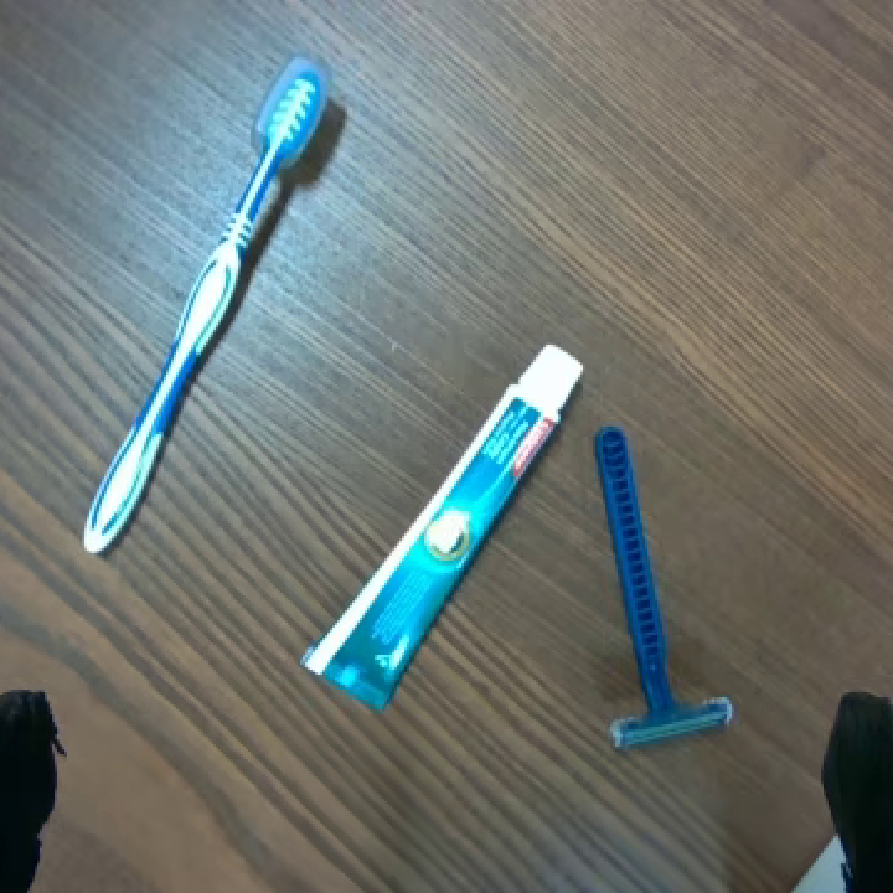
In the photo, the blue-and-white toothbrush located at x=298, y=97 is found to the left of the gripper.
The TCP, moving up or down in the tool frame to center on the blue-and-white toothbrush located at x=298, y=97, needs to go two inches up.
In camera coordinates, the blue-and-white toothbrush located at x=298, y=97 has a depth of eleven inches.
